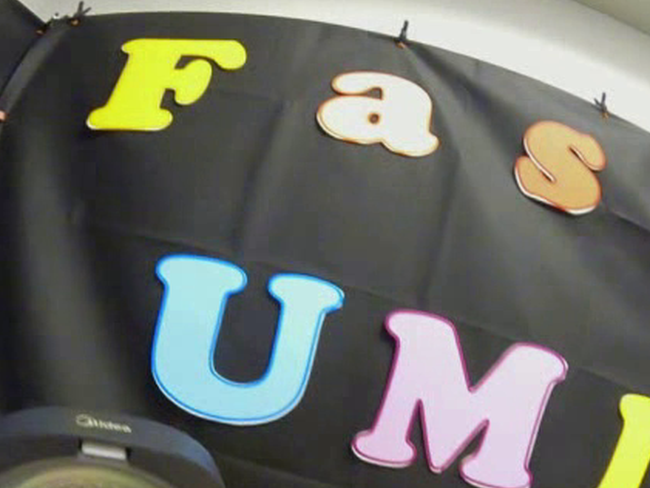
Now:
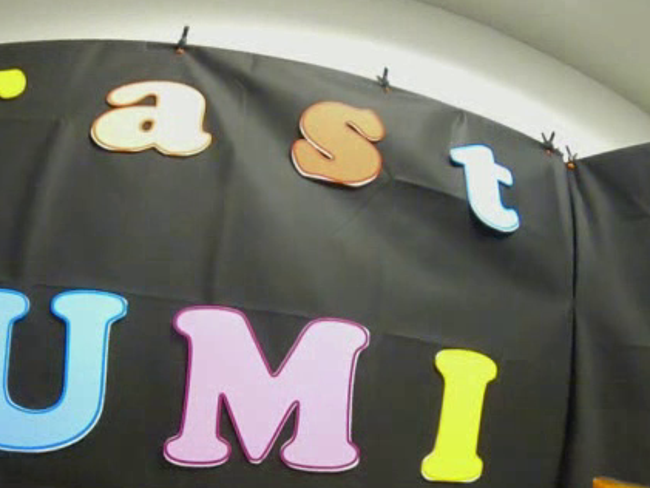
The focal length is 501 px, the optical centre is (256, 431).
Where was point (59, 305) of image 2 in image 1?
[276, 285]
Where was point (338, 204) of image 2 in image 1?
[555, 229]
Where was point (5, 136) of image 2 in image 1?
[224, 108]
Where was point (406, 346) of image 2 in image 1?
[597, 385]
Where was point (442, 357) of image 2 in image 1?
[627, 401]
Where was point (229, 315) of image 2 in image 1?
[439, 324]
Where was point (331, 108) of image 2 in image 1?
[554, 129]
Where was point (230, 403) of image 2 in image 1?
[425, 410]
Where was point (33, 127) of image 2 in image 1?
[253, 102]
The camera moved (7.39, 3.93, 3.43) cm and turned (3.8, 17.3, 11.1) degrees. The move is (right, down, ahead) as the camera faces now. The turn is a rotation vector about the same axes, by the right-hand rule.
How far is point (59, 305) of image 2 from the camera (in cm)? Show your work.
Match in image 1: (276, 285)
Lens distortion: too large to triangulate
Estimated depth: about 78.6 cm
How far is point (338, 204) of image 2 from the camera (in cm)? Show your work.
Match in image 1: (555, 229)
Lens distortion: too large to triangulate
Estimated depth: about 88.0 cm
